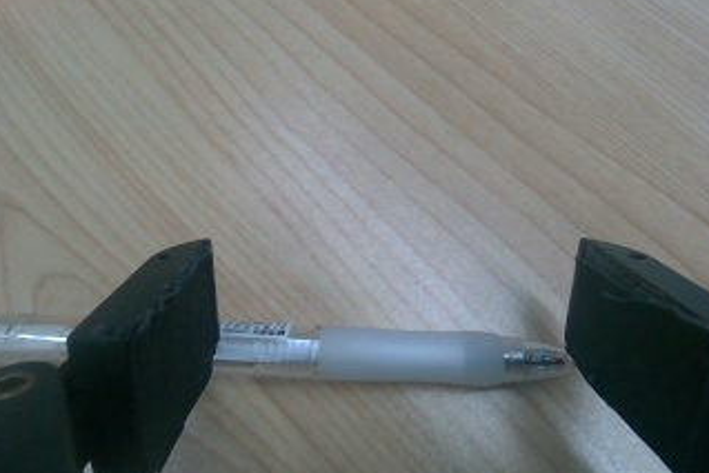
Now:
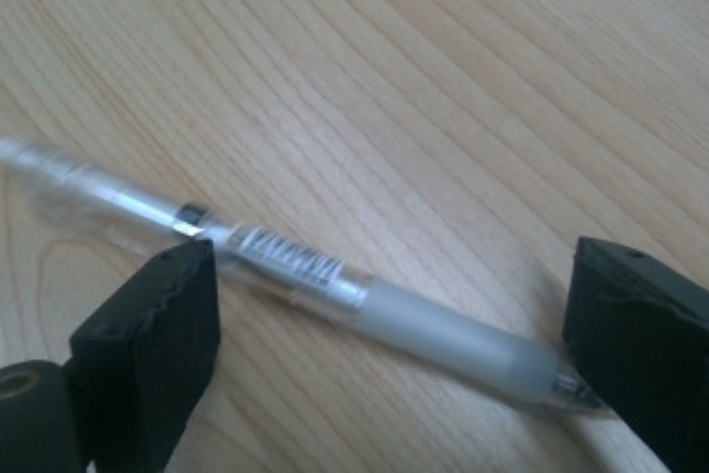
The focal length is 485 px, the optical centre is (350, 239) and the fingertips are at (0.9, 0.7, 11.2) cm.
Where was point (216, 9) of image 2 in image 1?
[190, 53]
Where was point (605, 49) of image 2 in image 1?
[551, 71]
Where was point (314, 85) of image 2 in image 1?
[282, 119]
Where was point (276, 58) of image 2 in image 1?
[246, 96]
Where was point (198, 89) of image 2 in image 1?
[175, 129]
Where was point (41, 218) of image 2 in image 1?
[34, 258]
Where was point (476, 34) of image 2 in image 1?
[431, 63]
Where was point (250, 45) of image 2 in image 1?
[222, 84]
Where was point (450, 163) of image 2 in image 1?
[407, 184]
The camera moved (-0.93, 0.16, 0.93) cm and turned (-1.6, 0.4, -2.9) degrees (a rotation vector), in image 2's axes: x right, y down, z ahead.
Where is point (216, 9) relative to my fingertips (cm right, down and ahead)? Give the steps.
Same point in image 1: (190, 53)
Lens distortion: small
Without the rotation = (190, 53) rotated by (1.6, -0.4, 2.9) degrees = (194, 29)
Disparity in x = 194 - 216 = -22 px
Pixels from centre = 194 - 350 = -156 px
Depth = (focal length × move right - pixels from centre × move ahead) / disparity = (485 × (-0.93) - (-156) × 0.93) / (-22) = (-451.05 - (-145.08)) / (-22) = -305.97 / (-22) = 13.9 cm
Right of the camera = (x - centre x) × depth / focal length = (216 - 350) × 13.9 / 485 = -3.8 cm
Down from the camera = (y - centre y) × depth / focal length = (9 - 239) × 13.9 / 485 = -6.6 cm
Offset = (right, down, depth) - fingertips = (-3.8, -6.6, 13.9) - (0.9, 0.7, 11.2) = (-4.7, -7.3, 2.7) cm
Between the fingers? no
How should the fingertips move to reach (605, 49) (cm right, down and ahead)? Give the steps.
Same point in image 1: (551, 71)
Lens distortion: small
Without the rotation = (551, 71) rotated by (1.6, -0.4, 2.9) degrees = (558, 67)
Disparity in x = 558 - 605 = -47 px
Pixels from centre = 558 - 350 = 208 px
Depth = (focal length × move right - pixels from centre × move ahead) / disparity = (485 × (-0.93) - 208 × 0.93) / (-47) = (-451.05 - 193.44) / (-47) = -644.49 / (-47) = 13.7 cm
Right of the camera = (x - centre x) × depth / focal length = (605 - 350) × 13.7 / 485 = 7.2 cm
Down from the camera = (y - centre y) × depth / focal length = (49 - 239) × 13.7 / 485 = -5.4 cm
Offset = (right, down, depth) - fingertips = (7.2, -5.4, 13.7) - (0.9, 0.7, 11.2) = (6.3, -6.1, 2.5) cm
Between the fingers? no
